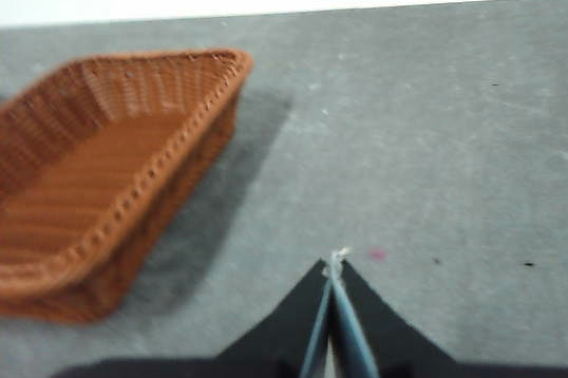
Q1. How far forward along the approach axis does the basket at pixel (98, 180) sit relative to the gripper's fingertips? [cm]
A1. roughly 26 centimeters

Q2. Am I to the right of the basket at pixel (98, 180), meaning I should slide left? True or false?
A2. true

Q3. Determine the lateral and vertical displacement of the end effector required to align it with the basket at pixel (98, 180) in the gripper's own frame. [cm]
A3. 20 centimeters left; 7 centimeters down

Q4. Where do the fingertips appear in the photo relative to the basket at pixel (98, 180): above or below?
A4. below

